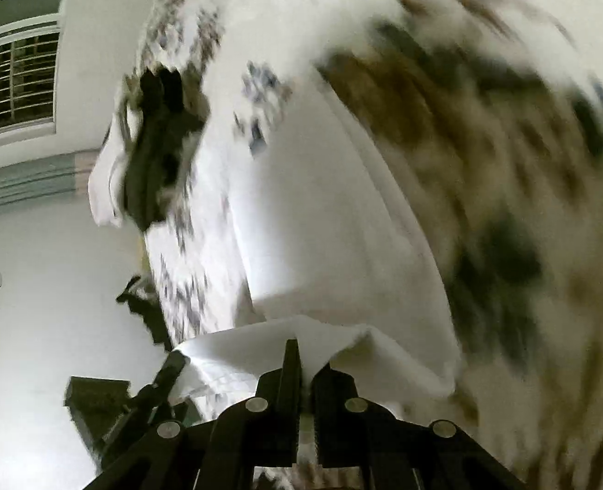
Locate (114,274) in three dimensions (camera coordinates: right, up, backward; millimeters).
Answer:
(-1352, -175, -1724)

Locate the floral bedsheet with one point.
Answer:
(515, 183)

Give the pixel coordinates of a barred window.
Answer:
(3, 86)

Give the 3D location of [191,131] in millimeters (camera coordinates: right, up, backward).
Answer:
(-203, 216, -471)

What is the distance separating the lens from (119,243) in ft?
6.127

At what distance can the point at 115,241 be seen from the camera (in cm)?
185.7

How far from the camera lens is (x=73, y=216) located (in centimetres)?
171.8

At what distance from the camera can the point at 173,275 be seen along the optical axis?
2.077 feet

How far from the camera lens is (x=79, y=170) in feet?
5.172

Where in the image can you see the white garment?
(321,220)

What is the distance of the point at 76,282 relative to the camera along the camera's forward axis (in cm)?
152.3

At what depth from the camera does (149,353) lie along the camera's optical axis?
5.280 ft

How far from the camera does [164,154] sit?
47.4 centimetres
